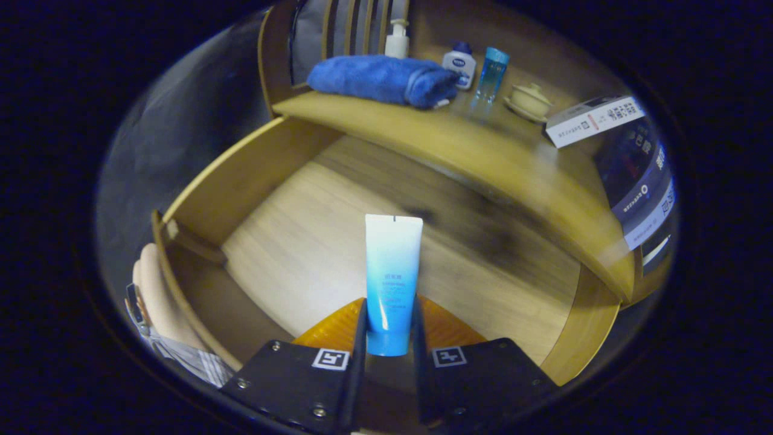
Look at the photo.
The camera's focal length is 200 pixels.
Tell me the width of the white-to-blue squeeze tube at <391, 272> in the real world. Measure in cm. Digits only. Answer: 3.3
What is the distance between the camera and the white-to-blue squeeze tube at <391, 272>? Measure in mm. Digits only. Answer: 121
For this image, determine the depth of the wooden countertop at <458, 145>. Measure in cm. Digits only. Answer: 13.1
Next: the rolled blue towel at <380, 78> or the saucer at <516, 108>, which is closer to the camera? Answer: rolled blue towel
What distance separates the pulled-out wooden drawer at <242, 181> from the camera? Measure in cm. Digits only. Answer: 18.6
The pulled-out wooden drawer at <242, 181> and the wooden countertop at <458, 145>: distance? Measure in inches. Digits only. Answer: 9.4
